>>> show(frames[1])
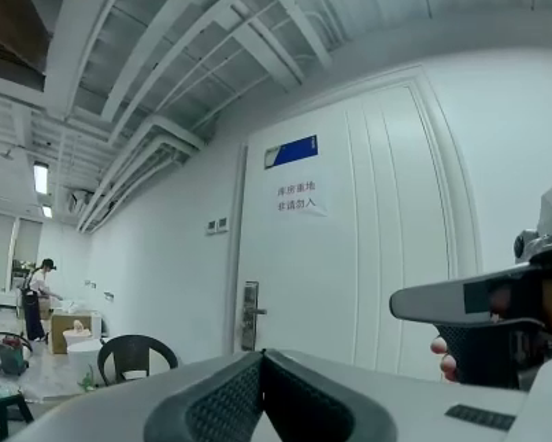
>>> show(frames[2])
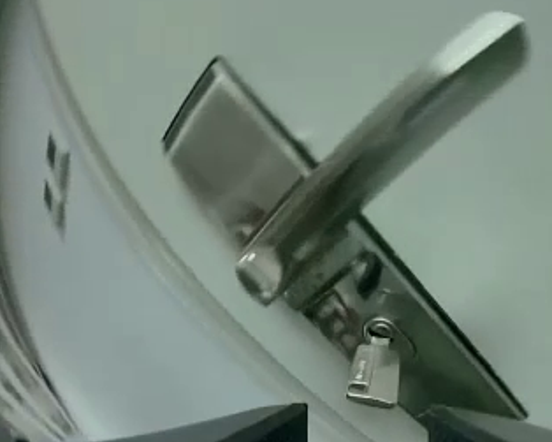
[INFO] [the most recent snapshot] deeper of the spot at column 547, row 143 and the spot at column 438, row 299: The spot at column 438, row 299.
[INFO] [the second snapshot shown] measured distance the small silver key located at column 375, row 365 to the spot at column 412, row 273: 0.06 m.
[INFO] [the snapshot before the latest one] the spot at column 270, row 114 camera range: 1.31 m.
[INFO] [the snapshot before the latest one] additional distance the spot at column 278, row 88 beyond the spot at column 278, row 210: 0.36 m.
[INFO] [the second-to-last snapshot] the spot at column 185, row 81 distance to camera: 1.30 m.
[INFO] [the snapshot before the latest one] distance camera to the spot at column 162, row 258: 1.66 m.
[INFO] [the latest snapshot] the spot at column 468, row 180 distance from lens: 0.11 m.
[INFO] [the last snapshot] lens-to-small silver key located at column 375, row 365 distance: 0.11 m.
